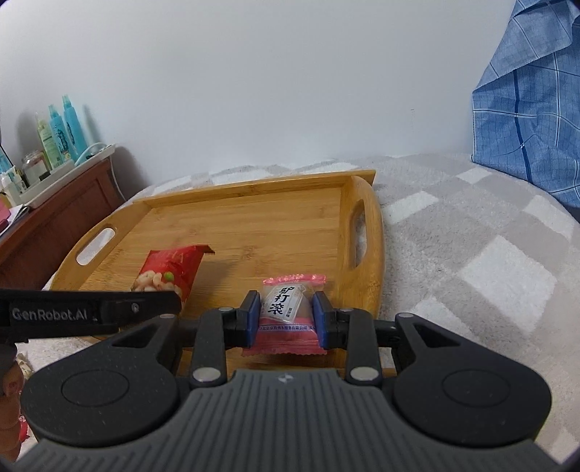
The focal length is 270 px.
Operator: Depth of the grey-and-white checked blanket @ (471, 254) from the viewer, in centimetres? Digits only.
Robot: 19.7
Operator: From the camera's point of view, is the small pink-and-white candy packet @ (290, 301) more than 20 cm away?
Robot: no
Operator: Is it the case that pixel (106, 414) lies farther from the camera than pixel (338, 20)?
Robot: no
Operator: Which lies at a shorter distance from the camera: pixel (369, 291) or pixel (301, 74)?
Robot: pixel (369, 291)
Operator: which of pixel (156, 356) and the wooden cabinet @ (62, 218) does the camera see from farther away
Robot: wooden cabinet @ (62, 218)
